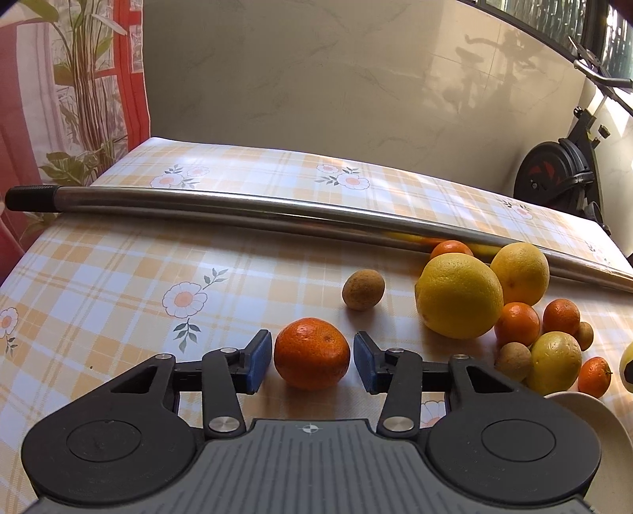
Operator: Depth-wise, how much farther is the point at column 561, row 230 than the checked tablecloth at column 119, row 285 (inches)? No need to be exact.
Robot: Around 6 inches
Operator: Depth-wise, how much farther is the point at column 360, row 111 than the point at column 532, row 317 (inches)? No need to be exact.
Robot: Around 40 inches
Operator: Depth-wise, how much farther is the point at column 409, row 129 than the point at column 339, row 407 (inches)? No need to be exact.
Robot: Around 42 inches
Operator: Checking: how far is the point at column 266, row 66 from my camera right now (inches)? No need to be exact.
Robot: Around 42 inches
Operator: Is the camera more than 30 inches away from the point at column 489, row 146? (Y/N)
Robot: Y
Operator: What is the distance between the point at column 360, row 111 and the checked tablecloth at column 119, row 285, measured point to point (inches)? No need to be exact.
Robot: Around 50 inches
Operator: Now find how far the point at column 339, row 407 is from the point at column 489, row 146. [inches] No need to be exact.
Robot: Around 60 inches
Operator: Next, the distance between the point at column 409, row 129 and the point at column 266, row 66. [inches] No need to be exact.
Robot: Around 28 inches
